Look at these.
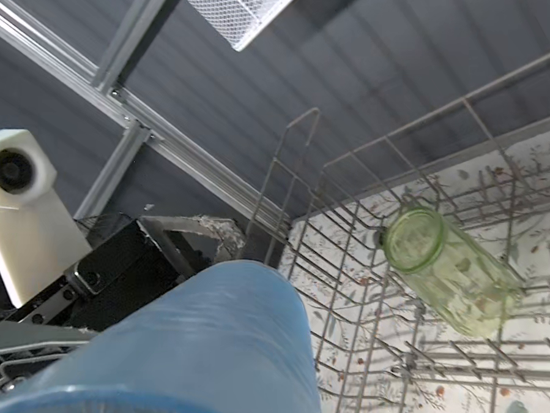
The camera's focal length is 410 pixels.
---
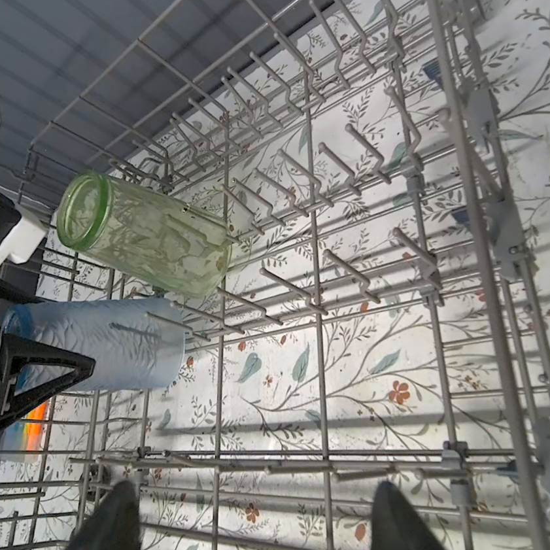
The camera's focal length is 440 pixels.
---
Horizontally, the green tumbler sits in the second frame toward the left.
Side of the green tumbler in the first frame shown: right.
